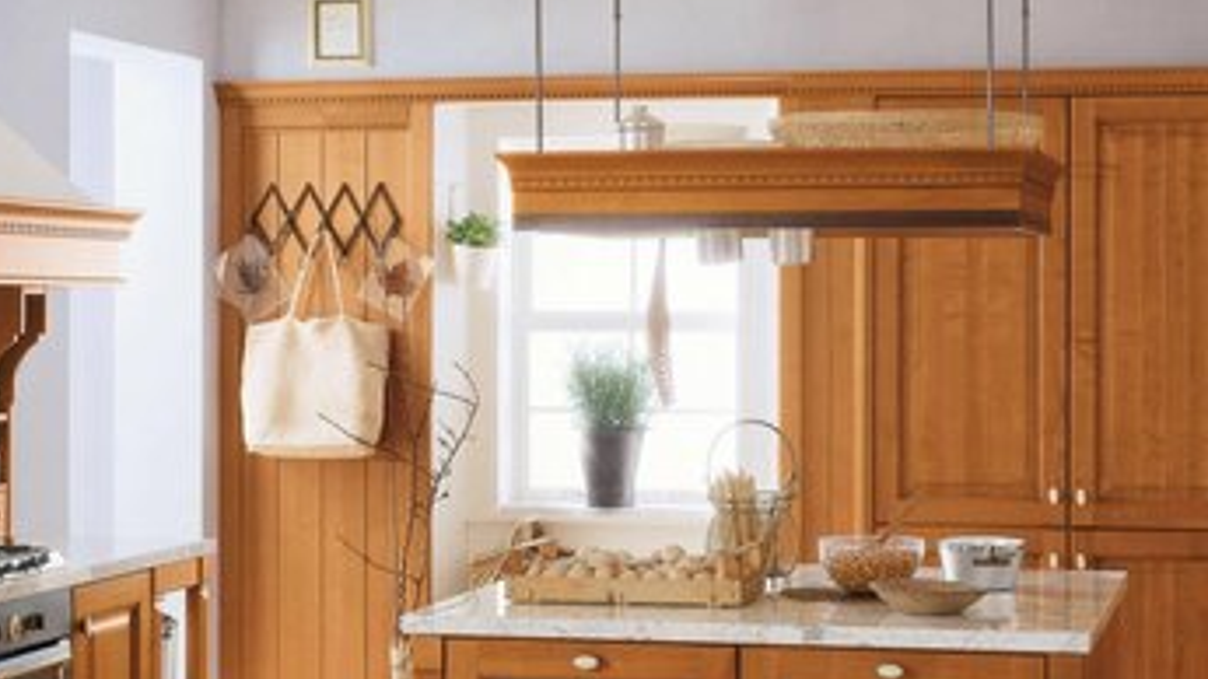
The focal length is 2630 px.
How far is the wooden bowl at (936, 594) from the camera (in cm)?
495.3
